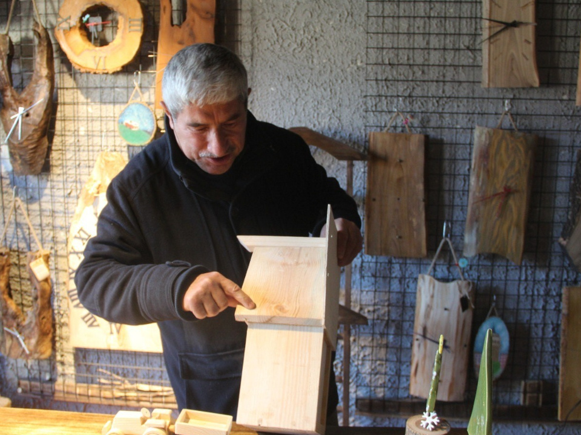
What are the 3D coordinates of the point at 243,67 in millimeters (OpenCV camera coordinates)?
(-113, -360, 1325)

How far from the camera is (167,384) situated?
2614 mm

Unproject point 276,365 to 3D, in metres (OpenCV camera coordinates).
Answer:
(-0.03, 0.28, 1.04)

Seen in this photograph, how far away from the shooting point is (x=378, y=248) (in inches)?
96.4

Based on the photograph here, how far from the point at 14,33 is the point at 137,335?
1.48 meters

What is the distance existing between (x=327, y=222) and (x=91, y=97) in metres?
1.74

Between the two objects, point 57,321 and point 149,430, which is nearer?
point 149,430

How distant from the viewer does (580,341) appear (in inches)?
98.5

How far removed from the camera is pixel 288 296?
3.51 feet

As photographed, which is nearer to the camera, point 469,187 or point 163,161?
point 163,161

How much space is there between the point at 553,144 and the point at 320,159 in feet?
3.30

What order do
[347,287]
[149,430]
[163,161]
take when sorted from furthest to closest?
[347,287] > [163,161] > [149,430]

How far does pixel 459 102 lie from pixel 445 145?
0.63 feet

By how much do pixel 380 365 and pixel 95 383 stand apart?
138cm

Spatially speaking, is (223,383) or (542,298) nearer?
(223,383)

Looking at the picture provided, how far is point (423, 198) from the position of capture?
240 cm

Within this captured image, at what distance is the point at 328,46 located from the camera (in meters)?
2.39

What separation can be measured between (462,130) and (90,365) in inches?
80.9

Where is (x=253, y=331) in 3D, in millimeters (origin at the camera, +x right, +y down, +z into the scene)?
(-72, 221, 1064)

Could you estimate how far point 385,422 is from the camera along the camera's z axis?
8.67 feet

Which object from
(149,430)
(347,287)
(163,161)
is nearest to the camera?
(149,430)

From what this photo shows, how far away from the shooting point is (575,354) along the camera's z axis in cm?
250

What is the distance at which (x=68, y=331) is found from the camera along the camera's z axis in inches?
104
